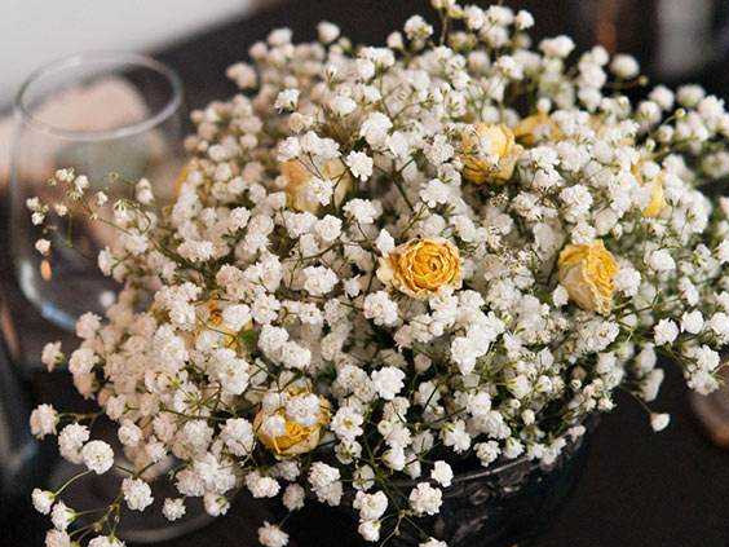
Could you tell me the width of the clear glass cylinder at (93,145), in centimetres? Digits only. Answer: 7.1
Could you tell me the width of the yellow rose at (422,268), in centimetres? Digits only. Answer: 2.8
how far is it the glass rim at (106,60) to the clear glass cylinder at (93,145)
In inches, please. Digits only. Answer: 3.1
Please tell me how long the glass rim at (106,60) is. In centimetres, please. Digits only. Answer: 7.4
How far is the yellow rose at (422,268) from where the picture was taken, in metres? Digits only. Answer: 0.558
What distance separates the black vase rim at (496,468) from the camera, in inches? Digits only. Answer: 23.0
